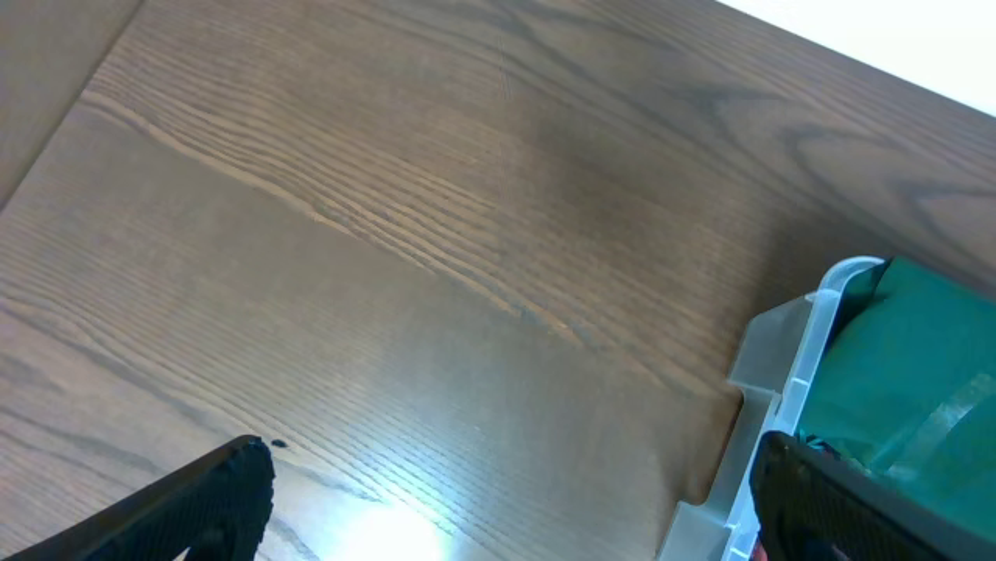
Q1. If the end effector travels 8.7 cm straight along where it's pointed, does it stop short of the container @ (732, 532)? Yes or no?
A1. Yes

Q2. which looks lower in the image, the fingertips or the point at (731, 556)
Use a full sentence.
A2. In the image, the point at (731, 556) appears lower than the fingertips.

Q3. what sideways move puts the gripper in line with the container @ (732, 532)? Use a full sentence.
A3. For the fingers to line up with the container @ (732, 532), the hand should shift 12.9 cm right.

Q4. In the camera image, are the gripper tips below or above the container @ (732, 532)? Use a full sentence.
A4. The gripper tips appear above the container @ (732, 532) in the camera image.

